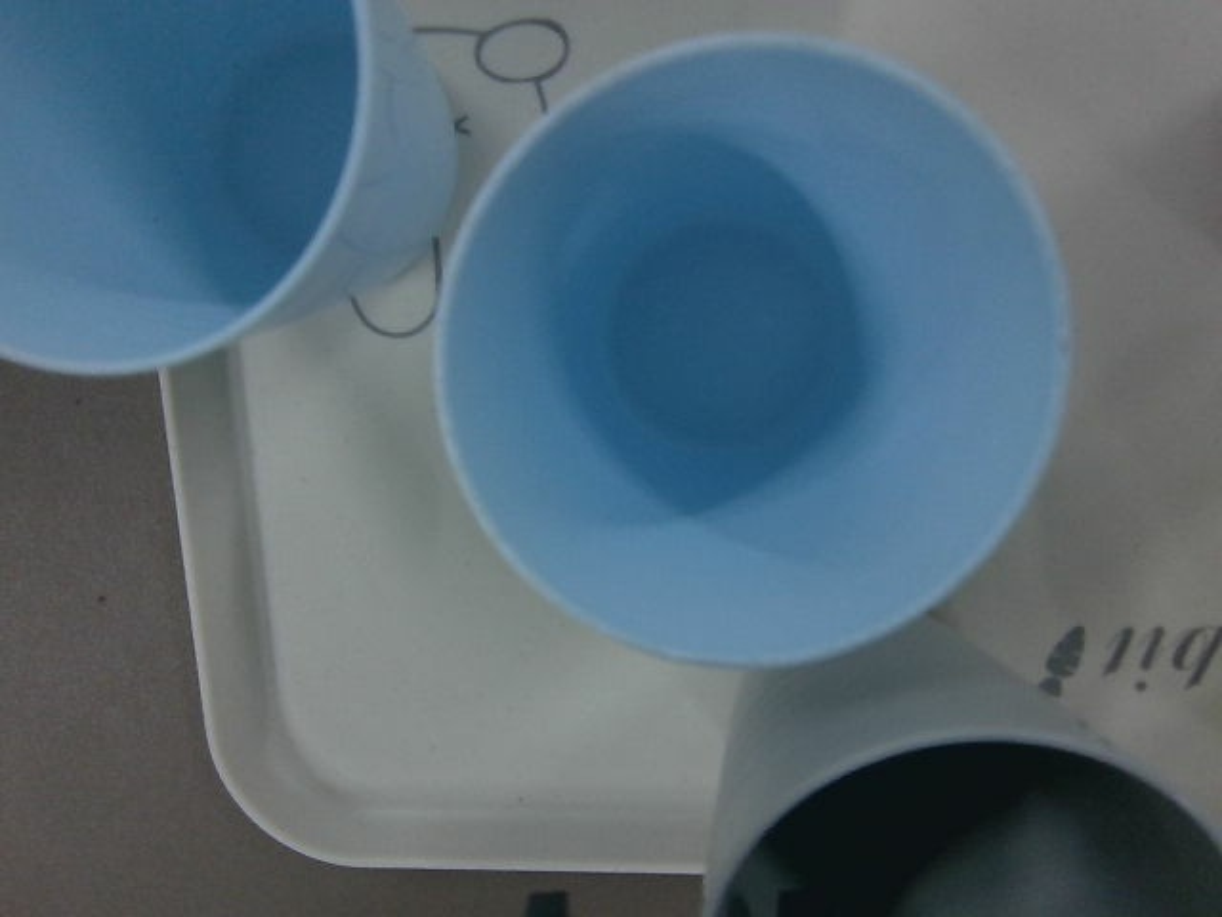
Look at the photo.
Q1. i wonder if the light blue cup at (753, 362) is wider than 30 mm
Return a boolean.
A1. true

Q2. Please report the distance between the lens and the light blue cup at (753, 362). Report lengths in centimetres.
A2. 18.7 cm

